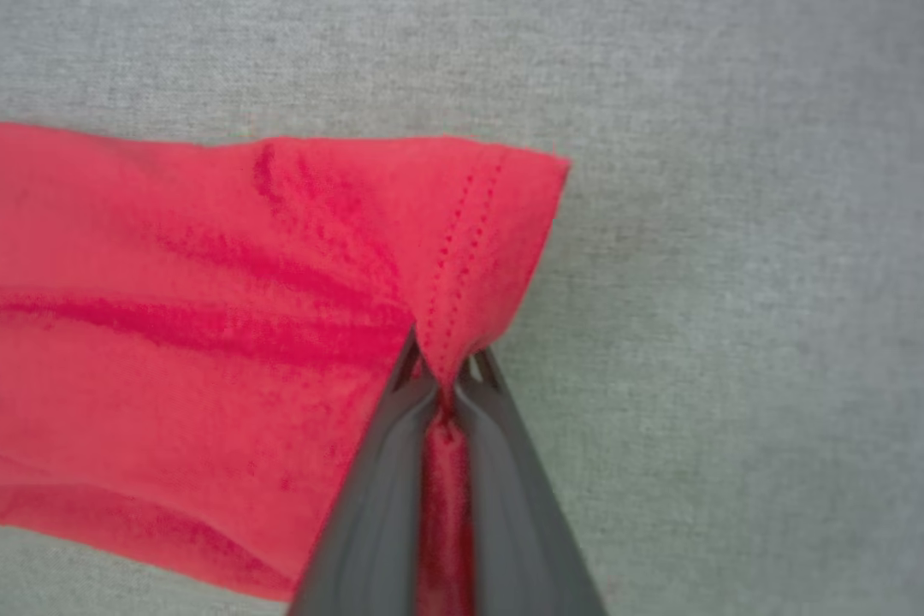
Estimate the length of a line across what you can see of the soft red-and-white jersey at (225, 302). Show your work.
True size: about 13.5 cm
Edges: (216, 586), (231, 146)
Apparent size = sqrt((231 - 216)^2 + (586 - 146)^2) = 440 px
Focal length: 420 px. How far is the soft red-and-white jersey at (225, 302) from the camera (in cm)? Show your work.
Depth = focal length * true size / apparent size = 420 * 13.5 / 440 = 12.9 cm
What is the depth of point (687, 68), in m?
0.117
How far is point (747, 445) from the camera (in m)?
0.115
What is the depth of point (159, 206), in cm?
11.8
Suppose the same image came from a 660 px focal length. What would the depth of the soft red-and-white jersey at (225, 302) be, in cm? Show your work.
Depth = focal length * true size / apparent size = 660 * 13.5 / 440 = 20.2 cm
